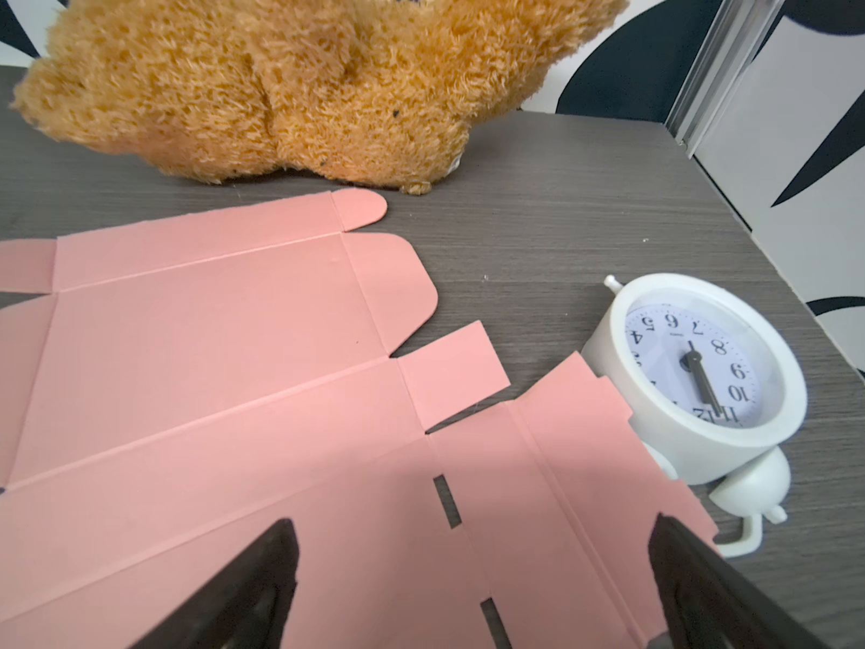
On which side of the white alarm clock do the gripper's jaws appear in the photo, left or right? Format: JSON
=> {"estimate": "left"}
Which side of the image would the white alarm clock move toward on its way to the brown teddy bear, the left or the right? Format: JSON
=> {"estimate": "left"}
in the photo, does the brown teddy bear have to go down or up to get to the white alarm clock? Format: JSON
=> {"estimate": "down"}
